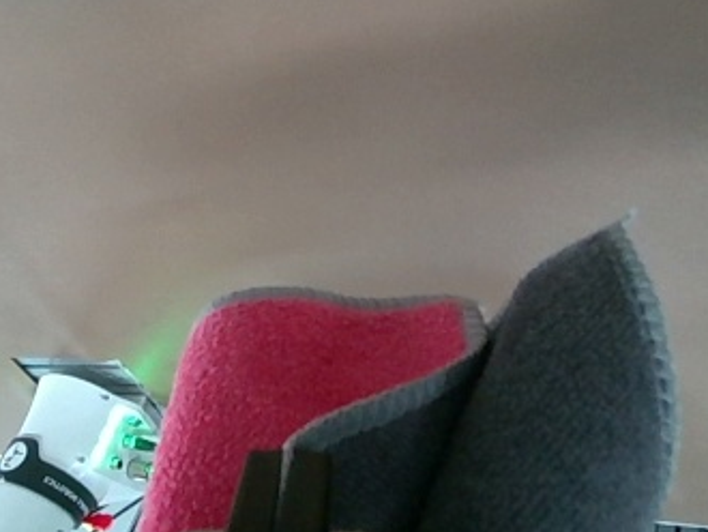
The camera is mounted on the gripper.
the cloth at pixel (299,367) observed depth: 0.20 m
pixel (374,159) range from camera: 0.59 m
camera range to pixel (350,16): 0.50 m
